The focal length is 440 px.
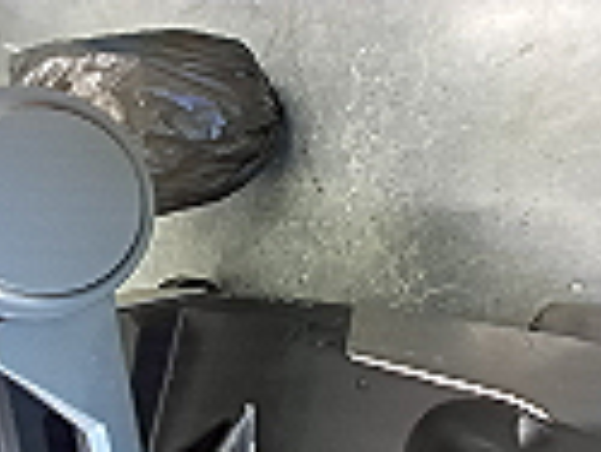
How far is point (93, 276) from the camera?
0.915 feet

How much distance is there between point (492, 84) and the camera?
0.487 meters

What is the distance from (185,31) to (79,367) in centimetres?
45.1

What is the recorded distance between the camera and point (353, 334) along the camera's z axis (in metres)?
0.328

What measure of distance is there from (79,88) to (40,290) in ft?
1.182

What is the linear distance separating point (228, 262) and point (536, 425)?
0.678 m

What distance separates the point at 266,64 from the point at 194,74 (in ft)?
0.679

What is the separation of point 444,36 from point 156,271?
2.299ft

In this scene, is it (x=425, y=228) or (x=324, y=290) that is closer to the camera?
(x=425, y=228)

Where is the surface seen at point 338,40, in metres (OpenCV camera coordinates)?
(0.057, -0.269, 0.627)

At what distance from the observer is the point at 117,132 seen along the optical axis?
0.291 metres

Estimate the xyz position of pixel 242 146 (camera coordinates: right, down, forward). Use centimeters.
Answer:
(-7.5, -10.5, 57.8)

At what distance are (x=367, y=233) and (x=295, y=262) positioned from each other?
0.137m

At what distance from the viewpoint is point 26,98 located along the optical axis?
256 mm

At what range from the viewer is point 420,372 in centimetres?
25.6

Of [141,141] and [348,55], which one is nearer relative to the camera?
[141,141]

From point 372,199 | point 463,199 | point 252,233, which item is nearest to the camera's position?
point 463,199

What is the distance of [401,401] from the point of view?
25.9 centimetres

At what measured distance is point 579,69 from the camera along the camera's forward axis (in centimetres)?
43.0

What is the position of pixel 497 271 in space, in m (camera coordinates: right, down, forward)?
(0.221, 0.051, 0.474)

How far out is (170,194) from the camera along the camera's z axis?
21.97 inches

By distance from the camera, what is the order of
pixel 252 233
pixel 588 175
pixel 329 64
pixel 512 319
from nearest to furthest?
pixel 588 175
pixel 512 319
pixel 329 64
pixel 252 233
